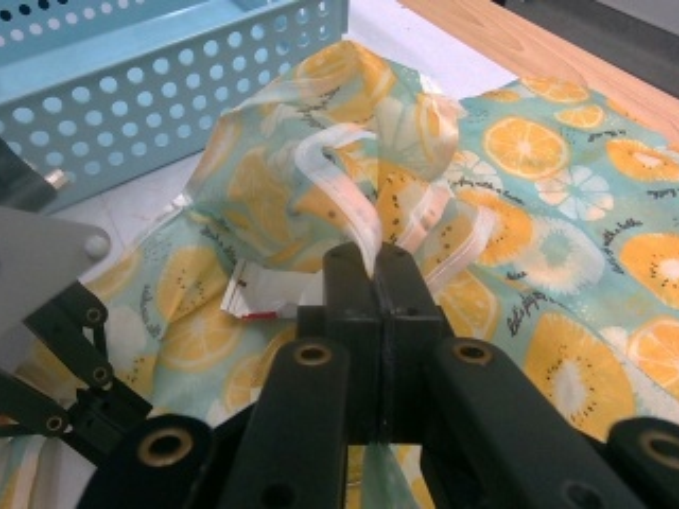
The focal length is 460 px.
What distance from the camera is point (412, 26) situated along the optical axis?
403 mm

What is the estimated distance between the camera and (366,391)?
3.19 inches

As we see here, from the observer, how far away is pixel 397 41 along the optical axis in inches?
15.29

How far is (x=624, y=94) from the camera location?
36.3 cm

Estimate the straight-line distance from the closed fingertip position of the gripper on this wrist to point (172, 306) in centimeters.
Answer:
13.5

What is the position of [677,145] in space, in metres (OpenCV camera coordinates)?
(0.233, -0.076, 0.326)

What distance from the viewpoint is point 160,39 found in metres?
0.39

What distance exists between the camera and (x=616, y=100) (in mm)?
358

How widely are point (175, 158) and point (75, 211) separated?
7.0cm

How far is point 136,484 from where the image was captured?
5.0cm

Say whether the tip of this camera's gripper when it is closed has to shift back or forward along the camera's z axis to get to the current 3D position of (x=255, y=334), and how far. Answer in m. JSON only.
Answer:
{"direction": "forward", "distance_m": 0.114}

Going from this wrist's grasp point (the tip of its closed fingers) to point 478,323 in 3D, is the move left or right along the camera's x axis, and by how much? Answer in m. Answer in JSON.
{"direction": "right", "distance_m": 0.061}

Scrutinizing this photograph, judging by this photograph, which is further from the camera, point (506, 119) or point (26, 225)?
point (506, 119)

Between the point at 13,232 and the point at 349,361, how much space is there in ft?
0.29

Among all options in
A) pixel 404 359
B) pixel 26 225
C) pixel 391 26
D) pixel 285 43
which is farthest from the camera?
pixel 391 26

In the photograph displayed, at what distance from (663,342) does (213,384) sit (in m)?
0.21

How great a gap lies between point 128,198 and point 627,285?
28.8 centimetres

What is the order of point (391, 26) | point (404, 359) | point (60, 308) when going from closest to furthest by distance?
point (404, 359) < point (60, 308) < point (391, 26)

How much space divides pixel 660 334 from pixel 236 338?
0.20 metres

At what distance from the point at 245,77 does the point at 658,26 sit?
1615 millimetres

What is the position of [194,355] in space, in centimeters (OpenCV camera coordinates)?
(-7.0, 4.9, 21.9)

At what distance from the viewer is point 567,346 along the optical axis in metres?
0.21

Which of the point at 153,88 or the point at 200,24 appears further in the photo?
the point at 200,24

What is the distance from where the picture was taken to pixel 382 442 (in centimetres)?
8.2

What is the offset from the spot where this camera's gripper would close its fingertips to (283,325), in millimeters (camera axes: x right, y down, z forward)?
(-32, 29, 116)

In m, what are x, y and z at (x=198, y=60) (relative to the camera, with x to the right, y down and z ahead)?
(-0.080, -0.110, 0.258)
